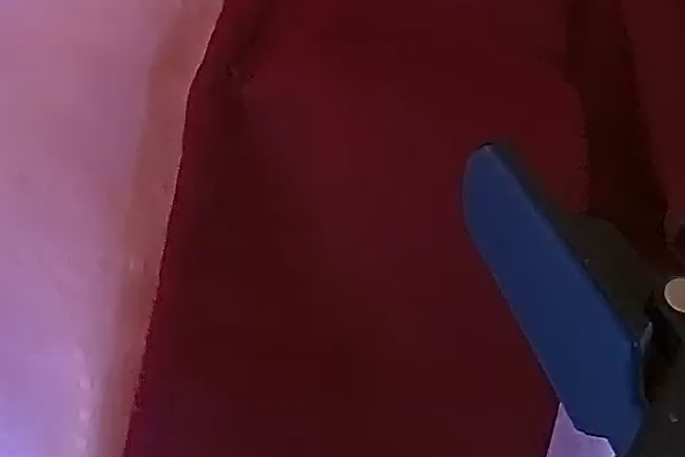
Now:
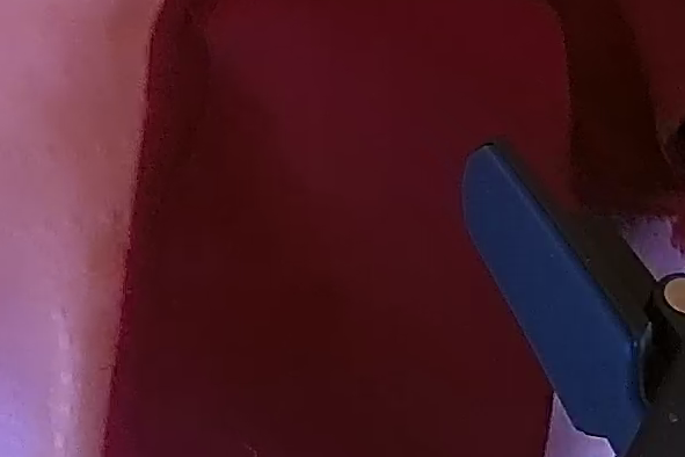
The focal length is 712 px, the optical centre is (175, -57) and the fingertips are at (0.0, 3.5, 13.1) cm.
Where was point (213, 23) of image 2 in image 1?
[253, 80]
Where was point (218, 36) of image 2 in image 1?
[255, 92]
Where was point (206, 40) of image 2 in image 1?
[244, 95]
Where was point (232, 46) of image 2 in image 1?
[268, 103]
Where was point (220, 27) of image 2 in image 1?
[258, 83]
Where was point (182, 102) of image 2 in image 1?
[216, 154]
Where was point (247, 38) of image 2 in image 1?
[284, 96]
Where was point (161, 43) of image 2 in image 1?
[200, 95]
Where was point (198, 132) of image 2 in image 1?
[226, 192]
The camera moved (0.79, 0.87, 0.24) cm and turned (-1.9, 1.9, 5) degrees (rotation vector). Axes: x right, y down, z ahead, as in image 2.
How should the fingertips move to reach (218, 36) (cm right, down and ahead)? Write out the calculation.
Same point in image 1: (255, 92)
Lens distortion: too large to triangulate
Depth by eye ≈ 19.2 cm
Right of the camera = (x - centre x) * depth / focal length = (218 - 175) * 19.2 / 712 = 1.2 cm
Down from the camera = (y - centre y) * depth / focal length = (36 - (-57)) * 19.2 / 712 = 2.5 cm
Offset = (right, down, depth) - fingertips = (1.2, 2.5, 19.2) - (0.0, 3.5, 13.1) = (1.2, -1.0, 6.1) cm
Would closing now pinch that exact spot? no
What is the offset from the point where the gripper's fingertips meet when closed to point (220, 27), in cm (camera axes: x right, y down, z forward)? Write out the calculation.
Same point in image 1: (258, 83)
Lens distortion: too large to triangulate
Depth by eye ≈ 19.3 cm
Right of the camera = (x - centre x) * depth / focal length = (220 - 175) * 19.3 / 712 = 1.2 cm
Down from the camera = (y - centre y) * depth / focal length = (27 - (-57)) * 19.3 / 712 = 2.3 cm
Offset = (right, down, depth) - fingertips = (1.2, 2.3, 19.3) - (0.0, 3.5, 13.1) = (1.2, -1.2, 6.2) cm
Would closing now pinch that exact spot? no
